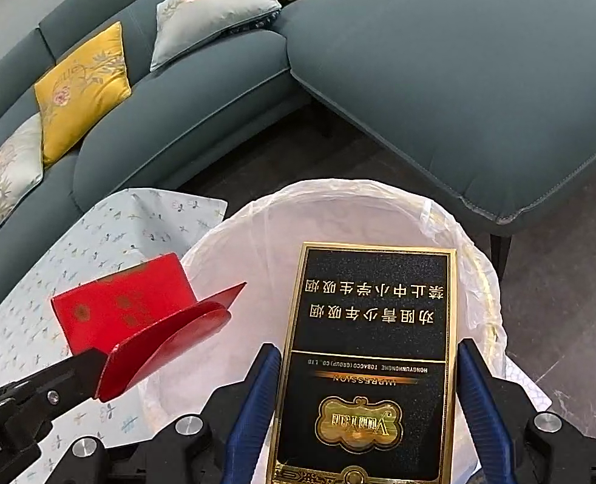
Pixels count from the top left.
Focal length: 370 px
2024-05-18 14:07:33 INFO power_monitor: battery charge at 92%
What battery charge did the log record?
The log recorded a battery charge of 92%.
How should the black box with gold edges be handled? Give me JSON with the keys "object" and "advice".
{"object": "black box with gold edges", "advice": "Grip it gently by both sides so it isn't crushed, and keep it steady while moving it."}
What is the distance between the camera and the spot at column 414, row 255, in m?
I'd say 0.123m.
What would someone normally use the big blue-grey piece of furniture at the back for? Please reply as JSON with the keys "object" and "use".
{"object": "sofa", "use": "sitting or lounging on"}
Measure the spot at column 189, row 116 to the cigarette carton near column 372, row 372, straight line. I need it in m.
About 0.922m apart.
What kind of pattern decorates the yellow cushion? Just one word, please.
Floral
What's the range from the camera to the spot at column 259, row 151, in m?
Somewhere near 1.266m.
